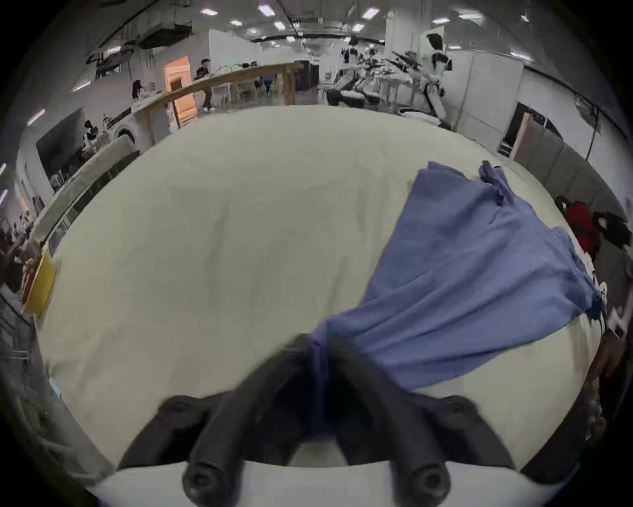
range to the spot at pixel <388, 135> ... 42.5 cm.
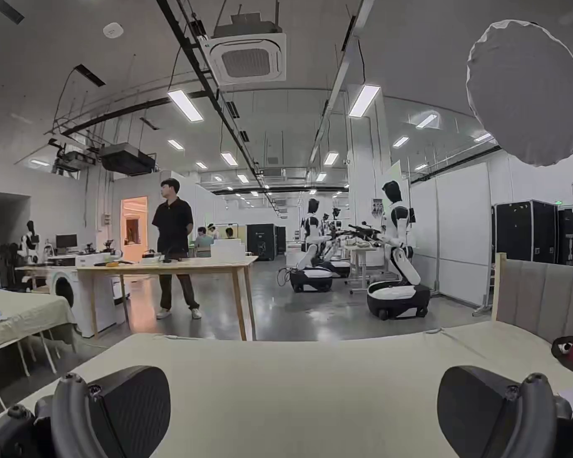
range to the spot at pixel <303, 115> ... 736.0 cm.
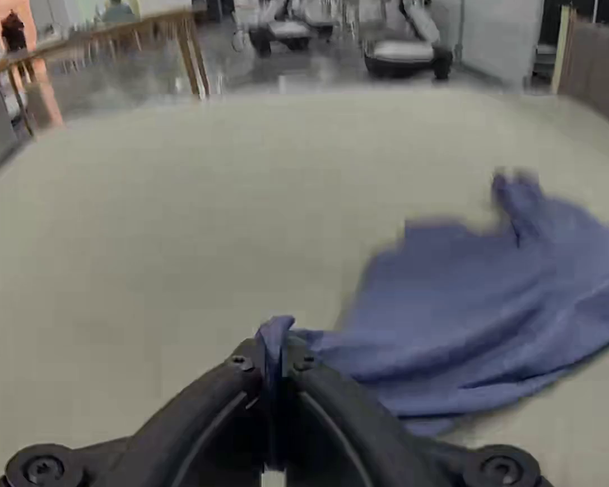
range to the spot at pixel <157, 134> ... 66.0 cm.
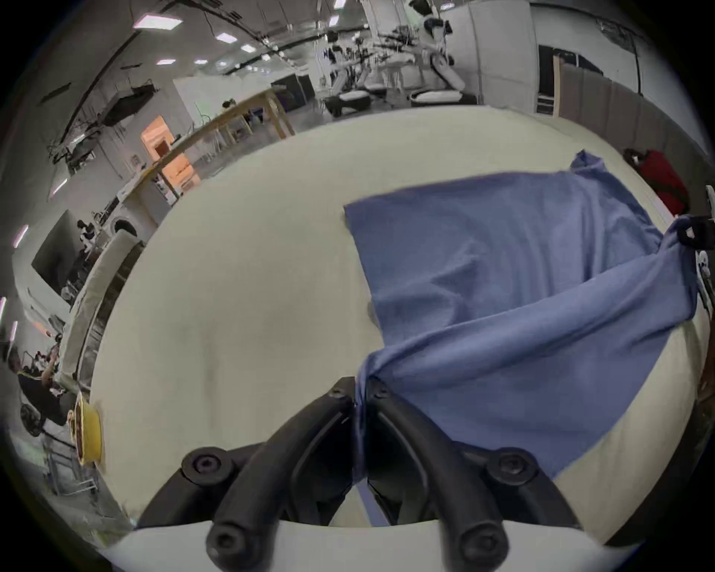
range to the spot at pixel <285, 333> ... 19.0 cm.
